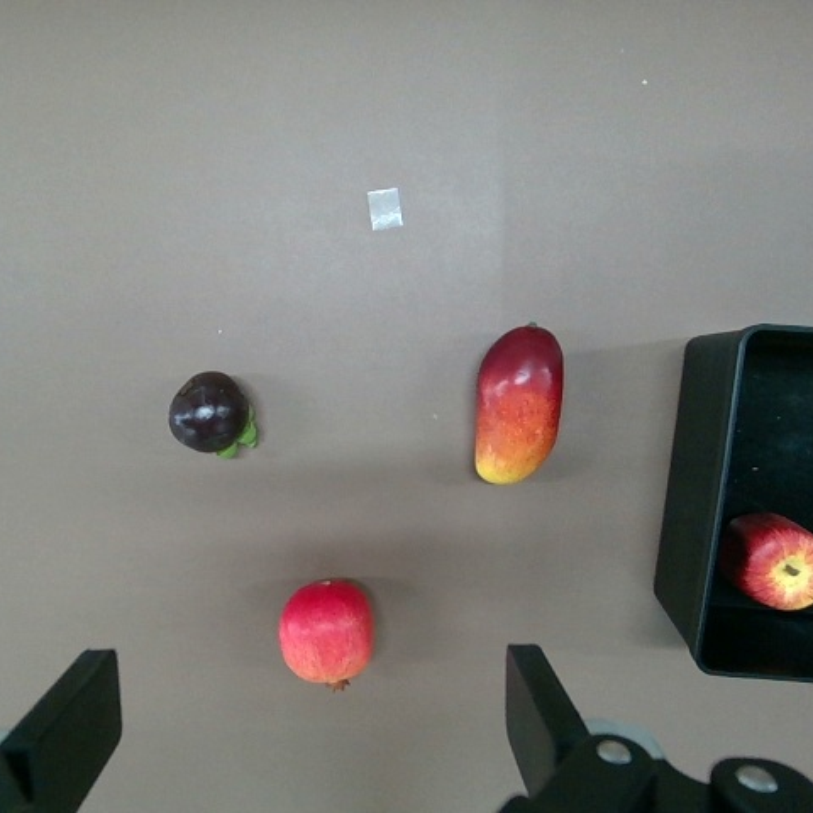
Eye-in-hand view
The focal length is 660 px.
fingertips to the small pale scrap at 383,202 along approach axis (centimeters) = 36
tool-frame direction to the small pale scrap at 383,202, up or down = up
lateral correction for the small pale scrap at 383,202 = right
